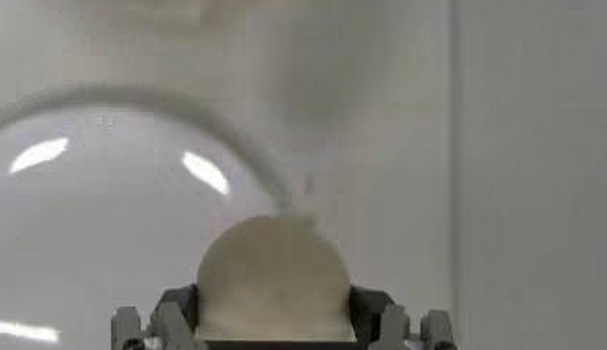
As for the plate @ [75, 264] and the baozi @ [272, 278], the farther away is the plate.
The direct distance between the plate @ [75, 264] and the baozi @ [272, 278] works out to 23.5 centimeters.
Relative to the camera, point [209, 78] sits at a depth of 41.2 centimeters.
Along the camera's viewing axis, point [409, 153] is 46.8 centimeters out.
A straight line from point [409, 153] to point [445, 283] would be 12.7 centimeters long.
